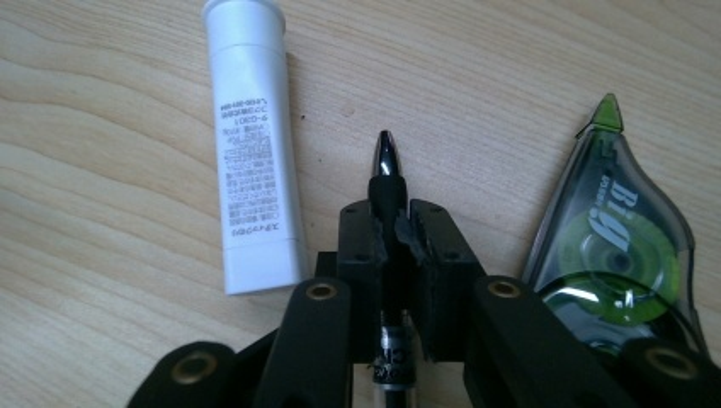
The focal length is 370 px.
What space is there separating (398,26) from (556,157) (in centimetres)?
7.3

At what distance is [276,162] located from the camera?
0.100 m

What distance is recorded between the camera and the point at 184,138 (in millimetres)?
127

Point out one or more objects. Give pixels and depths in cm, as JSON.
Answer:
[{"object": "wooden table", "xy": [510, 77], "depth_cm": 12.9}, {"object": "black pen", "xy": [386, 182], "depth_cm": 9.4}, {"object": "green correction-tape dispenser", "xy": [616, 247], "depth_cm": 9.8}, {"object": "white tube", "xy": [252, 160], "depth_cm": 10.0}]

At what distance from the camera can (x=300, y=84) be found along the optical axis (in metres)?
0.131

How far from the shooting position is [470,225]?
0.379 feet

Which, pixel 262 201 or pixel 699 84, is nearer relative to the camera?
pixel 262 201

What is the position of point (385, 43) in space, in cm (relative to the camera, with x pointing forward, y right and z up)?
(13.5, 0.9, 5.9)

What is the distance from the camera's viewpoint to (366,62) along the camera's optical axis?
0.133 m

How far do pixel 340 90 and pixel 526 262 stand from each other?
0.083 metres

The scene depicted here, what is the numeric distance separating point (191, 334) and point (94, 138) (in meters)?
0.077

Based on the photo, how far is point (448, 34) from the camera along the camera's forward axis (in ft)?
0.443

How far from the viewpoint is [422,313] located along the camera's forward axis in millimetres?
76

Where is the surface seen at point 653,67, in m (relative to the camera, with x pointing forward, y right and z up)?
(0.128, 0.103, 0.048)

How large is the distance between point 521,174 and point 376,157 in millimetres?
48

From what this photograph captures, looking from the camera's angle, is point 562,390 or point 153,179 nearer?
point 562,390

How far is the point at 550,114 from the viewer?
0.125m

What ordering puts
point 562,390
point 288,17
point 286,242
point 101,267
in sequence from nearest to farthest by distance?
point 562,390
point 286,242
point 101,267
point 288,17
